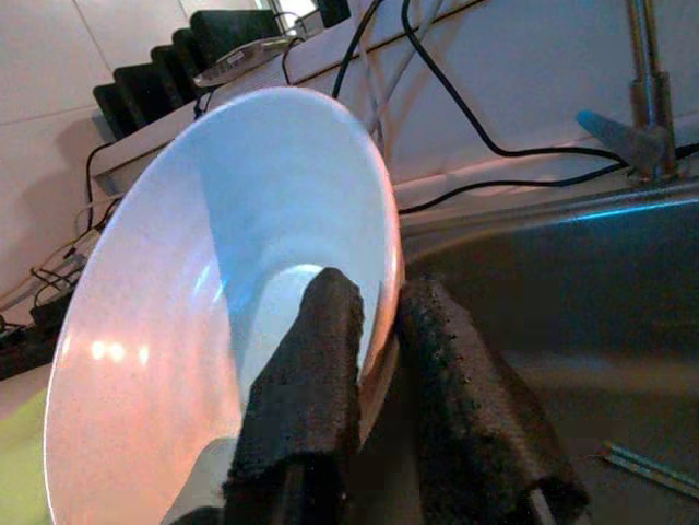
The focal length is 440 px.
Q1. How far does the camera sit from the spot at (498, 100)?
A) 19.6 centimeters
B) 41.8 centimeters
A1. B)

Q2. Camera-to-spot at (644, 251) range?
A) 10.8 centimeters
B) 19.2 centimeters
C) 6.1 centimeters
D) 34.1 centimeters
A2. D)

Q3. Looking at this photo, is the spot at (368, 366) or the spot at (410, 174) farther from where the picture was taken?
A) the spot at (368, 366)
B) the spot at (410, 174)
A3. B)

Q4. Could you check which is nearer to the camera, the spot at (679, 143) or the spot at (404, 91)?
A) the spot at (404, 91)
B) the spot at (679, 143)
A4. B)

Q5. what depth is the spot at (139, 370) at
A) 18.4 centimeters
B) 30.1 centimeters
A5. A)

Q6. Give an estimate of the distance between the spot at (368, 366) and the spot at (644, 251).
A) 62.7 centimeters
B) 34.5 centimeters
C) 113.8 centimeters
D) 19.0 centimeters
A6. B)

